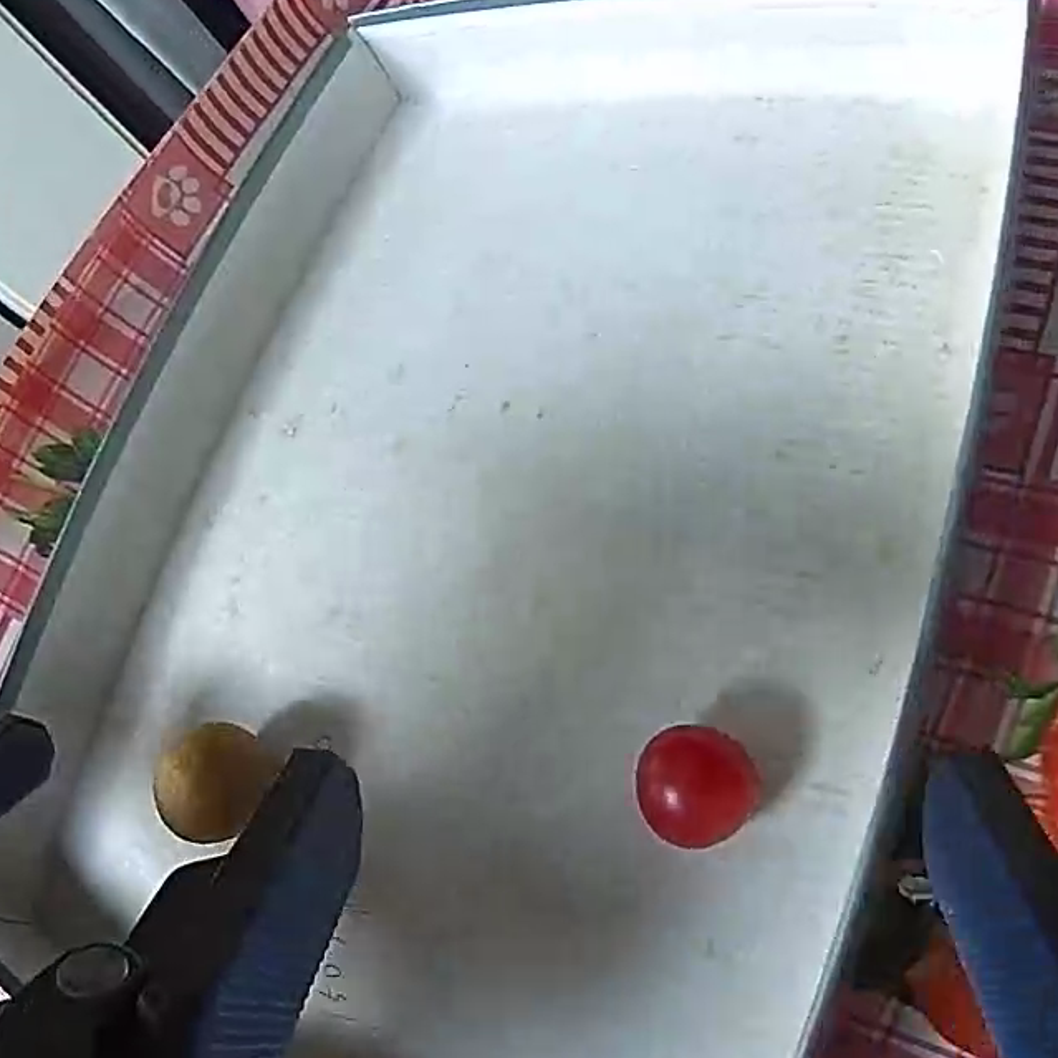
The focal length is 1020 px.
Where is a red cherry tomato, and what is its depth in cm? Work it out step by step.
Pixel: (696, 777)
Edge pixels: (649, 740), (737, 828)
Span in the image = √((737 - 649)² + (828 - 740)²) = 124 px
Actual span ≈ 2.2 cm
Distance = focal length × actual span / span in the image = 1020 × 2.2 / 124 = 18.1 cm
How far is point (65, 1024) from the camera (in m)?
0.064
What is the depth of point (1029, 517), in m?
0.186
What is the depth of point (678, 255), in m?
0.241
